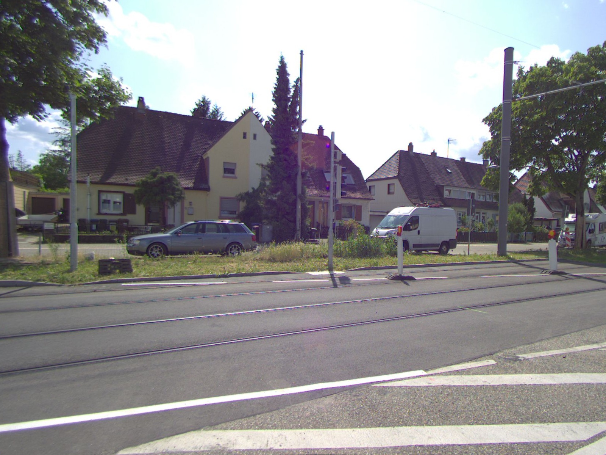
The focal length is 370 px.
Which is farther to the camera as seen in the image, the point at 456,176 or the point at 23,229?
the point at 456,176

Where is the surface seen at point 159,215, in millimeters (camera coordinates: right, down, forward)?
(-9128, -739, 24443)

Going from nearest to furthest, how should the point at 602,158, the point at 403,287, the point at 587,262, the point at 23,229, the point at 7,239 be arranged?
the point at 403,287 → the point at 7,239 → the point at 587,262 → the point at 23,229 → the point at 602,158

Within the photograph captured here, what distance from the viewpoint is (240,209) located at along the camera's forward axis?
28871 mm

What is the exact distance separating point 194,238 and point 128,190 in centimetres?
1430

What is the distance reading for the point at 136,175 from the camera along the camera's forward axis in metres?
23.4

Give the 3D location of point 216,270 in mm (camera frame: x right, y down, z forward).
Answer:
(-2354, 1131, 10427)

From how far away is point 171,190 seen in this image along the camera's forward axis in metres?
23.6

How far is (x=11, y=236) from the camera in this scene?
12.2 meters

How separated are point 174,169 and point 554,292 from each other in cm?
2248

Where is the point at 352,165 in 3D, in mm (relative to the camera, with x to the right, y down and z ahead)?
(4848, -5799, 35936)

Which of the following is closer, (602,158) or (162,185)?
(162,185)

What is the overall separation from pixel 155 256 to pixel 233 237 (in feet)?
10.5

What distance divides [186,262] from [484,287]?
8.36 meters

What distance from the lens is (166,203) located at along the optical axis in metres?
27.1

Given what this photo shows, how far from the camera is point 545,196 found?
174 feet

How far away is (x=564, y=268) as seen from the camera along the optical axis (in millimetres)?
13156

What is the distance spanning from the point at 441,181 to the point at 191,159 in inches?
1033

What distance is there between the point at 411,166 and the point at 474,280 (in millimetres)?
32584

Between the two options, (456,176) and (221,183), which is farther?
(456,176)

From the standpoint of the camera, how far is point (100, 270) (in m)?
9.61

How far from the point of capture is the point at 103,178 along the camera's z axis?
2489 cm

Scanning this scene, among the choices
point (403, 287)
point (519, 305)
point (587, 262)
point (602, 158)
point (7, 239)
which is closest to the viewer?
point (519, 305)
